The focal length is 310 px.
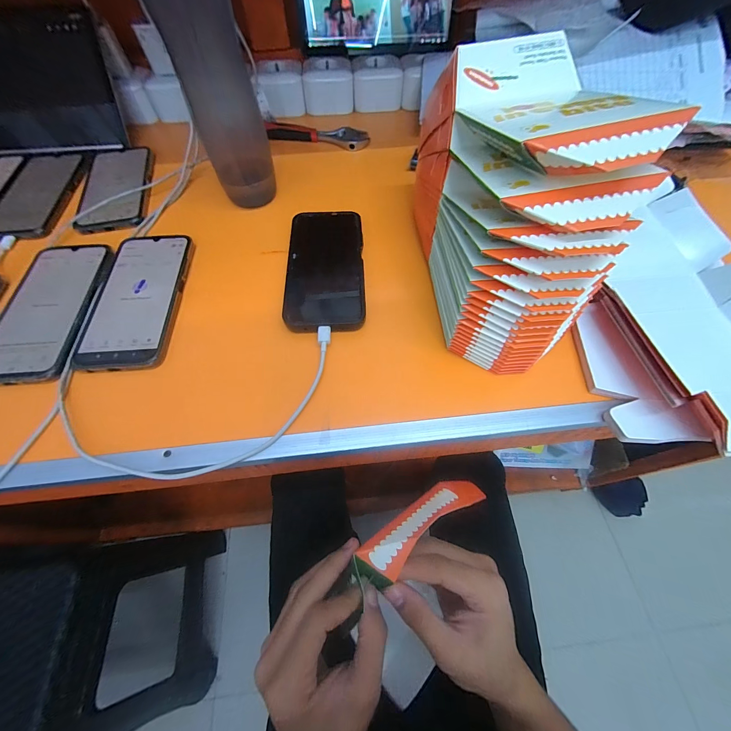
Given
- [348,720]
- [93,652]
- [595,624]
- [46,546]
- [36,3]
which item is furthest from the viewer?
[595,624]

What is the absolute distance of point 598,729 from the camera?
84.4 cm

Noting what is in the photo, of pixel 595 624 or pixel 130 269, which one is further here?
pixel 595 624

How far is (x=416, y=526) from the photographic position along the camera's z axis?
0.24 metres

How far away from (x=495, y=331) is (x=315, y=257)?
200 millimetres

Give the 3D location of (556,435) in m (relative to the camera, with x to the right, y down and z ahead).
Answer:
(0.179, 0.065, 0.289)

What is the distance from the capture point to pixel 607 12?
385mm

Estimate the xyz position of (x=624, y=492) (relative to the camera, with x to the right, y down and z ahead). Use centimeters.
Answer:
(82.9, 40.8, 98.6)

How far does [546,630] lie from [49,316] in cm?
140.3

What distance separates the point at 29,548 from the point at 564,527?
145.5cm

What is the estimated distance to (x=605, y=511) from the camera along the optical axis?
3.277 ft

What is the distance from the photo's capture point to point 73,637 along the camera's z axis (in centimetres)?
46.4

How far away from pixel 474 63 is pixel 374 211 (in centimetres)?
16.6

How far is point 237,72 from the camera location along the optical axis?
0.29 metres

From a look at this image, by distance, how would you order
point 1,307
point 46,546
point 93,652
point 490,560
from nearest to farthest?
point 490,560
point 1,307
point 93,652
point 46,546

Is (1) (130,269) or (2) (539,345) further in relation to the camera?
(1) (130,269)

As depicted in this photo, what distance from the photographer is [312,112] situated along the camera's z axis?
0.51 metres

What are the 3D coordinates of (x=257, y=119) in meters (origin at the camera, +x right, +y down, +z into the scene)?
(-0.118, -0.268, 0.336)

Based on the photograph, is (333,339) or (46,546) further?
(46,546)

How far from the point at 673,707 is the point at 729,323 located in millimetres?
1135

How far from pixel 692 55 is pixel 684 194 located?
195mm

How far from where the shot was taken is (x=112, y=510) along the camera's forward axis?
0.79 meters

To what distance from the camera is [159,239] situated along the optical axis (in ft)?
1.16
